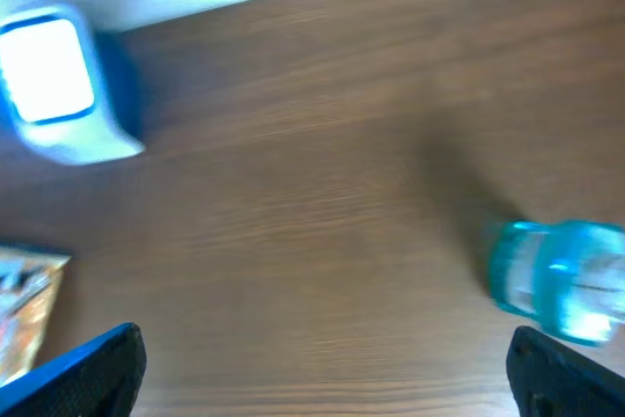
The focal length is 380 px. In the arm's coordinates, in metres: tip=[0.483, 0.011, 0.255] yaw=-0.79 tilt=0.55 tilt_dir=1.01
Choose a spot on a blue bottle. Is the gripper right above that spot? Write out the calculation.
Blue bottle: at (573, 282)
Spot straight below the gripper: (362, 273)
Error right in the picture: about 0.117 m
Error up in the picture: about 0.007 m (as if seen from straight overhead; perspective puts the point's pixel below the landing spot)
Picture right, in the arm's axes = (cos(yaw), sin(yaw)) = (cos(-0.79), sin(-0.79)) = (0.704, -0.710)
Picture up, in the arm's axes = (-sin(yaw), cos(yaw)) = (0.710, 0.704)
Move = error right * picture right + error up * picture up = 0.117 * (0.704, -0.710) + 0.007 * (0.710, 0.704) = (0.087, -0.078) m
New position = tip + move = (0.483, 0.011) + (0.087, -0.078) = (0.570, -0.067) m
Distance to move = sqrt(0.087^2 + (-0.078)^2) = 0.117 m
Lined up (within 0.02 m)? 0.117 >= 0.02, so no
